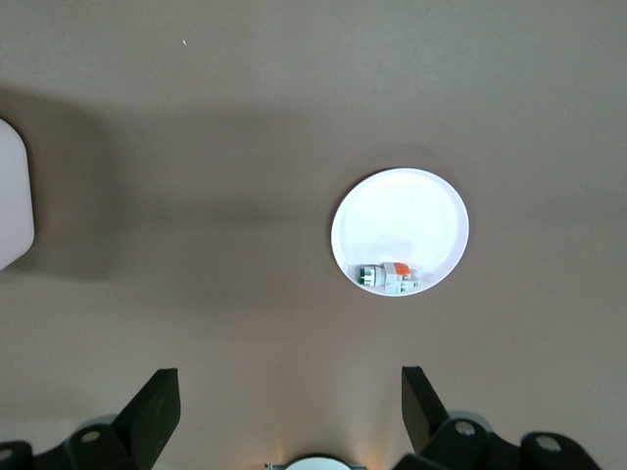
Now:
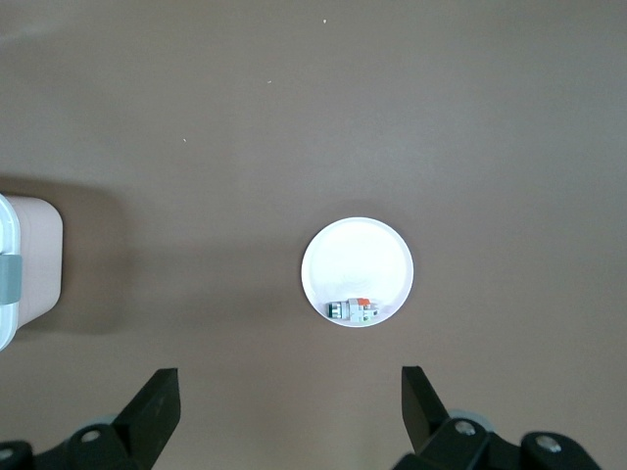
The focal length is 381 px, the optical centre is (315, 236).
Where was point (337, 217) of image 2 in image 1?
[384, 165]
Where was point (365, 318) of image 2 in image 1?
[403, 289]
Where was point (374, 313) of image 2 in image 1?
[414, 285]
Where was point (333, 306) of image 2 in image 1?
[366, 272]
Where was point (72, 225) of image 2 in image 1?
[39, 149]
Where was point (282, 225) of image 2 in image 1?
[312, 169]
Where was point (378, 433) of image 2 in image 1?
[396, 397]
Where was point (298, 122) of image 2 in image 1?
[345, 27]
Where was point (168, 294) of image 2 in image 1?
[167, 242]
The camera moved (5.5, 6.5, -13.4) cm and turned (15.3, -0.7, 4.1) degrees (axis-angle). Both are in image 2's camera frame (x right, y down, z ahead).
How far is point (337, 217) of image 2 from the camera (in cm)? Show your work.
In image 1: (384, 165)
Lens distortion: small
Corrected for the turn = (384, 165) rotated by (-15.3, 0.7, -4.1) degrees = (386, 263)
Shift in x = 386 - 337 = 49 px
Pixels from centre = 386 - 315 = 71 px
Depth = (focal length × move right - pixels from centre × move ahead) / shift = (381 × 5.5 - 71 × (-13.4)) / 49 = (2095.5 - (-951.4)) / 49 = 3046.9 / 49 = 62.2 cm
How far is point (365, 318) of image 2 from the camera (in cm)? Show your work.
In image 1: (403, 289)
Lens distortion: small
Corrected for the turn = (403, 289) rotated by (-15.3, 0.7, -4.1) degrees = (422, 392)
Shift in y = 392 - 318 = 74 px
Pixels from centre = 392 - 236 = 156 px
Depth = (focal length × move down - pixels from centre × move ahead) / shift = (381 × 6.5 - 156 × (-13.4)) / 74 = (2476.5 - (-2090.4)) / 74 = 4566.9 / 74 = 61.7 cm
